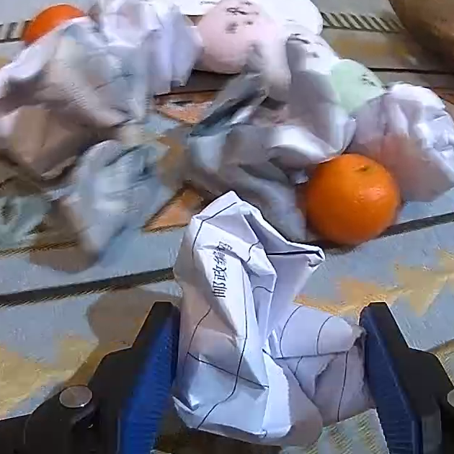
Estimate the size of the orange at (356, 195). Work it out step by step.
Actual span: about 3.8 cm
Opposite edges: (307, 218), (393, 179)
Span in pixels = sqrt((393 - 307)^2 + (218 - 179)^2) = 94 px
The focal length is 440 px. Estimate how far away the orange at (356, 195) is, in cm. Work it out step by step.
Distance = focal length * actual span / span in pixels = 440 * 3.8 / 94 = 17.8 cm
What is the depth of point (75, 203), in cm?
13.8
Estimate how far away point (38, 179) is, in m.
0.172
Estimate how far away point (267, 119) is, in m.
0.168
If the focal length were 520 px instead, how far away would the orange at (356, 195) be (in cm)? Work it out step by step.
Distance = focal length * actual span / span in pixels = 520 * 3.8 / 94 = 21.0 cm
